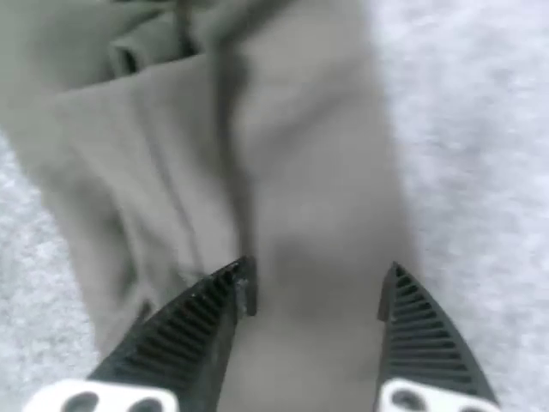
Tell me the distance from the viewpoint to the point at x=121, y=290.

About 0.143 meters.

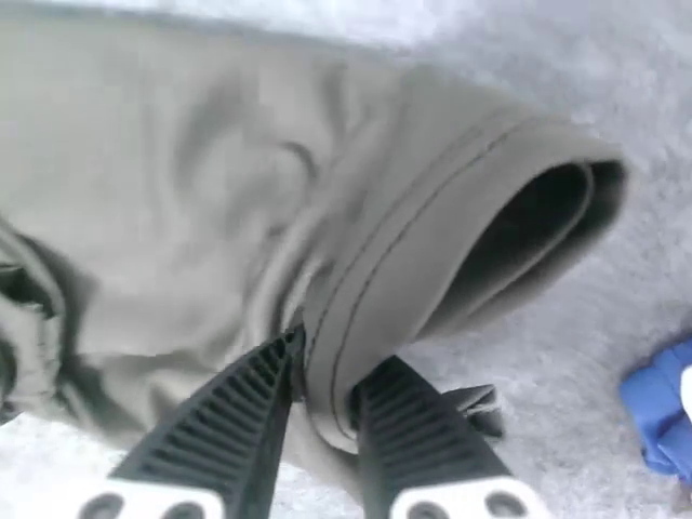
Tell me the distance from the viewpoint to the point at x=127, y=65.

About 0.145 meters.

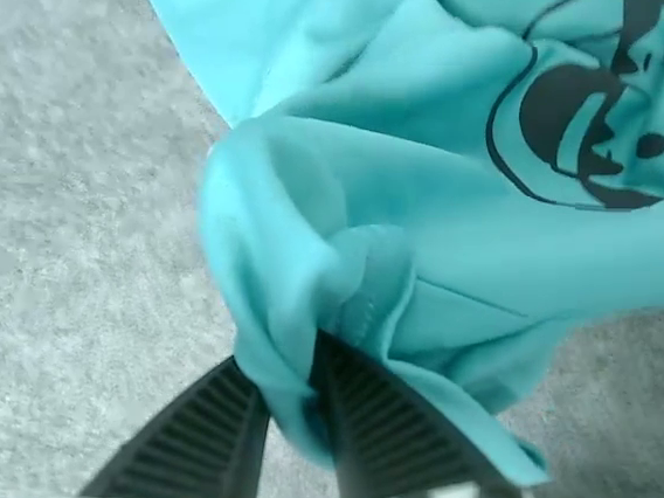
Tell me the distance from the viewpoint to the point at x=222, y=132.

About 0.240 meters.

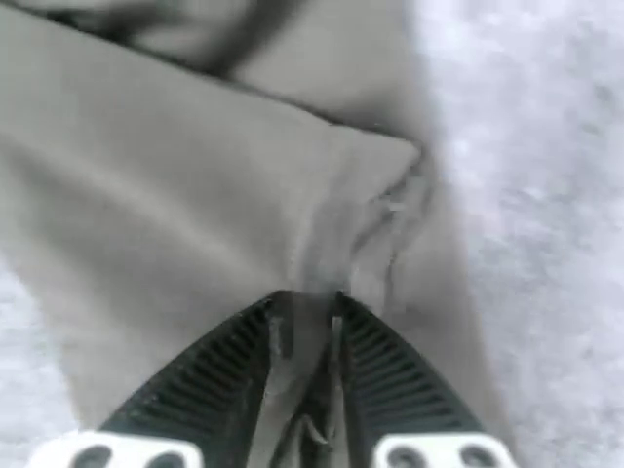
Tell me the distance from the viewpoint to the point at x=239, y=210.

About 0.117 meters.

